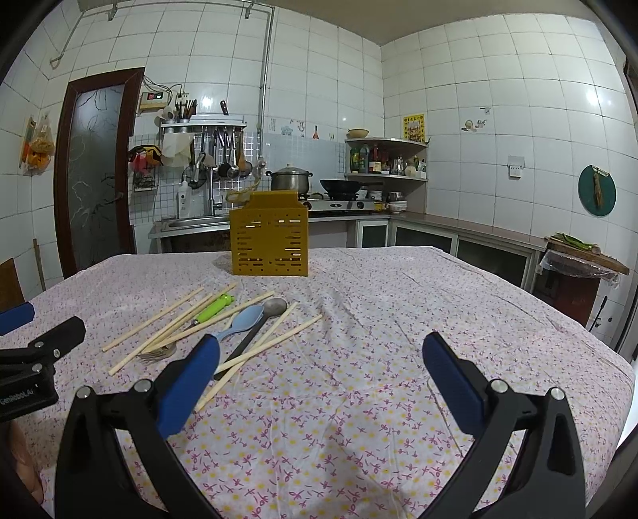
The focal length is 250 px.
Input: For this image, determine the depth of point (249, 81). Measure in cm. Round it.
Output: I'd estimate 141 cm.
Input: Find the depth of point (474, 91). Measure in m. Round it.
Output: It's roughly 1.35 m from the lens.
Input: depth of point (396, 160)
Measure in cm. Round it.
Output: It's 190 cm away.
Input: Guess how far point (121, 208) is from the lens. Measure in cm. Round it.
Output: About 118 cm.
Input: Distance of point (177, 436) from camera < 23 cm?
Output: Yes
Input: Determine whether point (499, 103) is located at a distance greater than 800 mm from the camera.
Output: Yes
